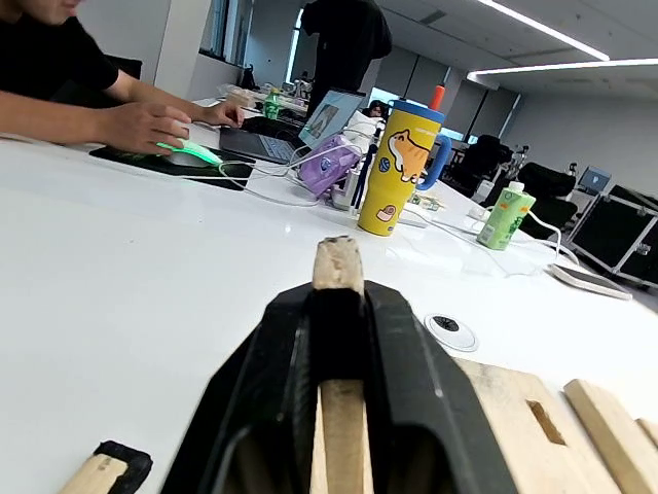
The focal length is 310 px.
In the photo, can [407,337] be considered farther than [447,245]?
No

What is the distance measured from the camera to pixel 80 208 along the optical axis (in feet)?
1.11

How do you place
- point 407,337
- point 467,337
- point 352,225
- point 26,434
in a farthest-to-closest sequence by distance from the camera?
point 352,225 > point 467,337 > point 26,434 > point 407,337

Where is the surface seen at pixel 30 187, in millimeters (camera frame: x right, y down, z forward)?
(-341, -91, 345)

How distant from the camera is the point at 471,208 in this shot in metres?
1.02

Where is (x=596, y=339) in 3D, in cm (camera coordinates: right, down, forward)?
(35.4, 9.4, 42.1)

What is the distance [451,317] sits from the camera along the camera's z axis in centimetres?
36.2

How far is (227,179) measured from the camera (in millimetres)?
579

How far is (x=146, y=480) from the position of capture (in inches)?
5.65

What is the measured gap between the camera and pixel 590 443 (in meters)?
0.24

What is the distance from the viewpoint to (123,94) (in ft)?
2.91

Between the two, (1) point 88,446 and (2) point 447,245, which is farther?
(2) point 447,245

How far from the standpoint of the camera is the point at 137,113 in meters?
0.50

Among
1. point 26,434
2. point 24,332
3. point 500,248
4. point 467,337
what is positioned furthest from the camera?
point 500,248

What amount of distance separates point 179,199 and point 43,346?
296mm

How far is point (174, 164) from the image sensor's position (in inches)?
21.97

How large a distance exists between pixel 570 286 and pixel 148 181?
755 millimetres

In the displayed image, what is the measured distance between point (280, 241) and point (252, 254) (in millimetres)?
62

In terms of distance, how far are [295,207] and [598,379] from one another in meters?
0.48

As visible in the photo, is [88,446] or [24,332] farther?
[24,332]

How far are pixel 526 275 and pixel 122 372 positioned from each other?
0.63 m

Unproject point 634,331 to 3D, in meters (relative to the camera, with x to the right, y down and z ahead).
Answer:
(0.466, 0.097, 0.480)

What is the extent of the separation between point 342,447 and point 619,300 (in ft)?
2.49
